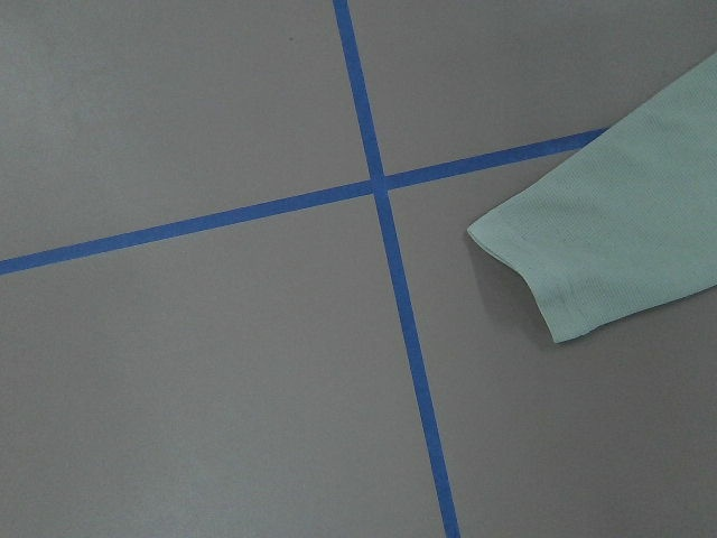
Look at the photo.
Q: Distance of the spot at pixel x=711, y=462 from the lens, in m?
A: 0.352m
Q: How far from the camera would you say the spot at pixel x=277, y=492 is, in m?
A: 0.368m
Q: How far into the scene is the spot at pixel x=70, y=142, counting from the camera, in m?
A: 0.372m
